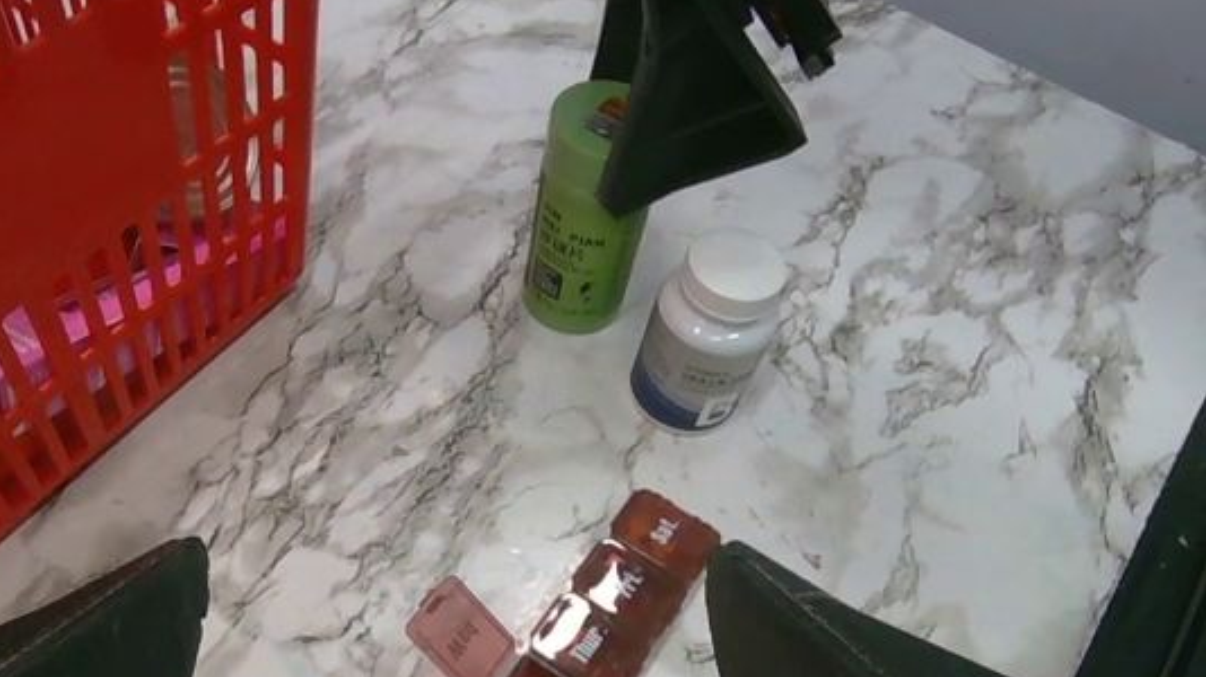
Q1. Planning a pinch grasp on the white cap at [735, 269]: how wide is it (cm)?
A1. 3.8 cm

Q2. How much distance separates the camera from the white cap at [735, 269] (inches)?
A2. 13.4 in

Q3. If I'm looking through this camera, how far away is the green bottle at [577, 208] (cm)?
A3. 36.5 cm

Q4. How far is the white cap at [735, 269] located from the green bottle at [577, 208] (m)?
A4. 0.070 m

